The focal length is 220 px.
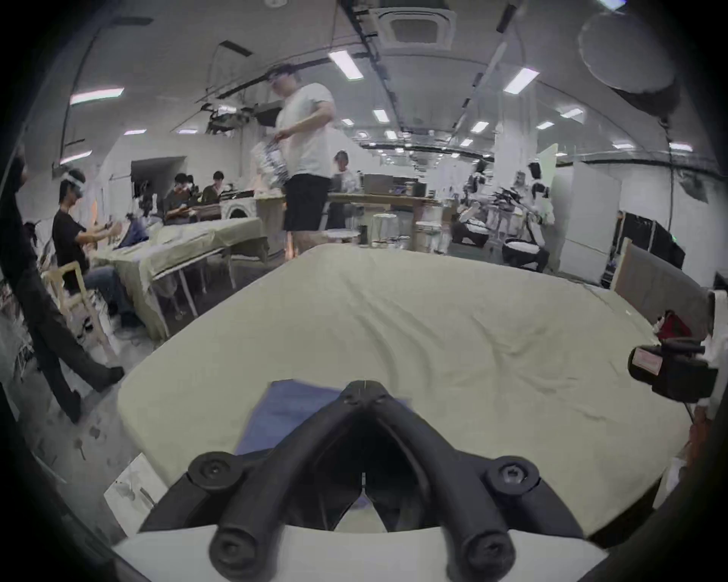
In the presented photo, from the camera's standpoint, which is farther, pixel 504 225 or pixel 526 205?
pixel 504 225

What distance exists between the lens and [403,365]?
0.389m

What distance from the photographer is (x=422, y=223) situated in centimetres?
232.9

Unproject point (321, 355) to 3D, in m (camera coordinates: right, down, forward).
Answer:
(-0.085, 0.125, 0.408)

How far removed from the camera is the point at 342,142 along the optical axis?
6.680 meters

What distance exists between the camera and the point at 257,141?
5508mm

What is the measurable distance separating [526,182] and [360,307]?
5834 millimetres

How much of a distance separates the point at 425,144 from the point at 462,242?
5901 millimetres

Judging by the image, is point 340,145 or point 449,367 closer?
point 449,367

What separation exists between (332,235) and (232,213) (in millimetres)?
1485

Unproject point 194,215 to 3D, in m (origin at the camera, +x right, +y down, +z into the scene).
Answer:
(-2.447, -1.104, 2.349)

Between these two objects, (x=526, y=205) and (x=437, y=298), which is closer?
(x=437, y=298)

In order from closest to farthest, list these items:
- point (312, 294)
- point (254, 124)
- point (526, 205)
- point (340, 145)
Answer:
point (312, 294), point (526, 205), point (254, 124), point (340, 145)

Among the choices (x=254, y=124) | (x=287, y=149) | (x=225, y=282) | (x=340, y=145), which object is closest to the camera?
(x=287, y=149)

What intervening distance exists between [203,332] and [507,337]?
0.757m

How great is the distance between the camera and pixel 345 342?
1.467ft

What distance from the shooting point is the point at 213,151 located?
15.327ft

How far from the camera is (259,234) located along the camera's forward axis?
1.723 meters

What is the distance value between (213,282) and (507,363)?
225.0 centimetres

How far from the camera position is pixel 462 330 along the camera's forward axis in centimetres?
49.1

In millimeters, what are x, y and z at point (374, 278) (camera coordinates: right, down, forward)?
(35, -46, 763)

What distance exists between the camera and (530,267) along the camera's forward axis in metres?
2.448

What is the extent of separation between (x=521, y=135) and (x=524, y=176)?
1.229 meters
